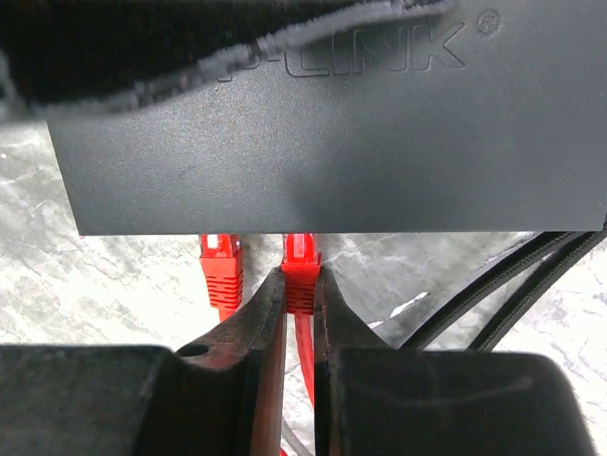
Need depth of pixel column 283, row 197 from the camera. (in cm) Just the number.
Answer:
11.6
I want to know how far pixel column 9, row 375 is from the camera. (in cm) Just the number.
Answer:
3.3
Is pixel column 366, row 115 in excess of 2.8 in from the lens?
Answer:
yep
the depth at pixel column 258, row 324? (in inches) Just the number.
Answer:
3.6
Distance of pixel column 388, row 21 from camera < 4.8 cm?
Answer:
nope
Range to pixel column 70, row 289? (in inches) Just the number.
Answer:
6.7
